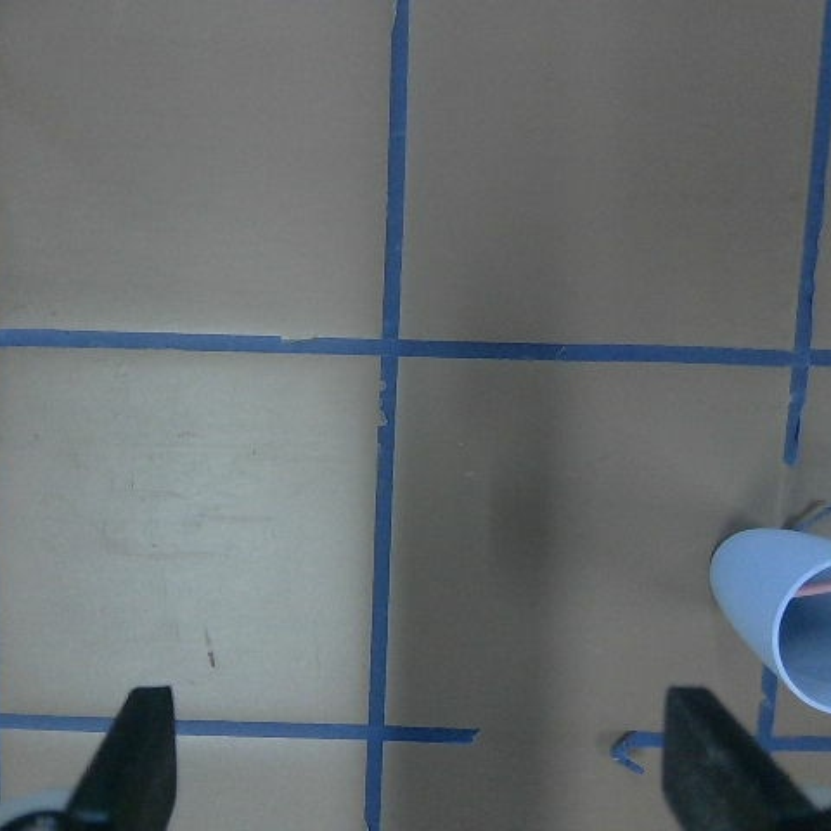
forward end effector travel left to the blue cup (m) = 0.267
TCP lateral offset to the blue cup (m; count right as positive) = +0.248
